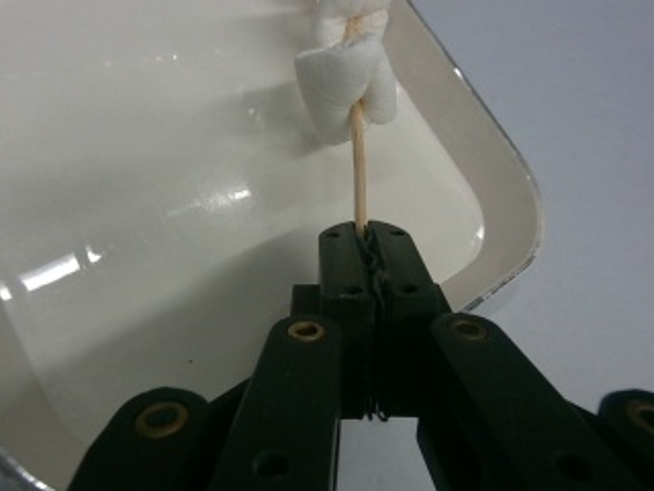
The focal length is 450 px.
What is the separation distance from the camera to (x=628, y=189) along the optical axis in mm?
193

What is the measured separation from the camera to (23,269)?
0.095 meters

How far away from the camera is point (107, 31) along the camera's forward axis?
12.5 centimetres

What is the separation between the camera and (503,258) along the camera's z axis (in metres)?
0.135

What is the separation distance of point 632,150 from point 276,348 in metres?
0.213

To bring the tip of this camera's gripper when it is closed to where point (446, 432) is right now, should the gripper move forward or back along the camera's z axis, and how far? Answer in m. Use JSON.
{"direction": "back", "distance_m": 0.047}

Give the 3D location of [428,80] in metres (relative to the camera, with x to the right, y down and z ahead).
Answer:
(0.035, -0.057, 0.153)

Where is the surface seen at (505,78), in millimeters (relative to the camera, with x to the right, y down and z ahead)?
(77, -72, 191)

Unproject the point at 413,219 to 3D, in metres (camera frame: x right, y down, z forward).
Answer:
(0.027, -0.008, 0.140)

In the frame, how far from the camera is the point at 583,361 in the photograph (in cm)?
14.6

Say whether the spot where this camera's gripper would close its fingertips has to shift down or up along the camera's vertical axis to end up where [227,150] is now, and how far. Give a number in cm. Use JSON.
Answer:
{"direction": "up", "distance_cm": 3.4}

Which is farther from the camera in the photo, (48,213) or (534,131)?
(534,131)

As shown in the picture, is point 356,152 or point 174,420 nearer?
point 174,420

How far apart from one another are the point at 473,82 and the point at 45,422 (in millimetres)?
180

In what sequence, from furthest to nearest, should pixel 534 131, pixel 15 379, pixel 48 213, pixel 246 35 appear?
pixel 534 131, pixel 246 35, pixel 48 213, pixel 15 379

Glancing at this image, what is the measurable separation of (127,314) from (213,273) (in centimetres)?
2.2

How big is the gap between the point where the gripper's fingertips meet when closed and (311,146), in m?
0.046

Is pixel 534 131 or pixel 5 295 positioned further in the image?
pixel 534 131

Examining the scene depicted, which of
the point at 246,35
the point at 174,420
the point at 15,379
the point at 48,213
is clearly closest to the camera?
the point at 174,420

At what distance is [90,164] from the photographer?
0.356ft

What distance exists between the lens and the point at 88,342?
0.094 metres

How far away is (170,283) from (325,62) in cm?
6.1

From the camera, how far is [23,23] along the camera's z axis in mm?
116

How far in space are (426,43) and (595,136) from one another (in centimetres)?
10.2

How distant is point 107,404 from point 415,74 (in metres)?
0.137

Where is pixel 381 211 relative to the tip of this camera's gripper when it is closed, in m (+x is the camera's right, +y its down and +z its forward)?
(0.009, -0.018, 0.022)

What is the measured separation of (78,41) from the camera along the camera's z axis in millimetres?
120
